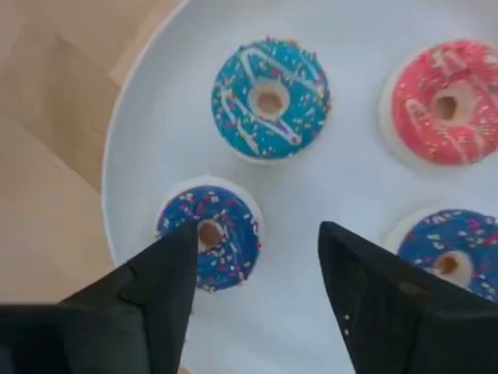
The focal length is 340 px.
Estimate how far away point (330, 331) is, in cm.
14.1
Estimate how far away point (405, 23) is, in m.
0.127
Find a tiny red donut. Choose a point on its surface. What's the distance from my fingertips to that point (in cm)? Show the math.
Where the fingertips would meet: pixel (262, 243), depth ≈ 10.9 cm
Tiny red donut: pixel (454, 104), depth ≈ 12.7 cm
Ahead = object depth − fingertip depth = 12.7 − 10.9 = 1.8 cm
Right of the fingertips ≈ 7.5 cm
Down from the fingertips ≈ -4.9 cm
Total distance = √(ahead² + right² + down²) = √(1.8² + 7.5² + (-4.9)²) = 9.1 cm
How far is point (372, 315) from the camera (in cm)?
7.5
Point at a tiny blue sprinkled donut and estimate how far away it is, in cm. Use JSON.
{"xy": [454, 244], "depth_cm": 12.4}
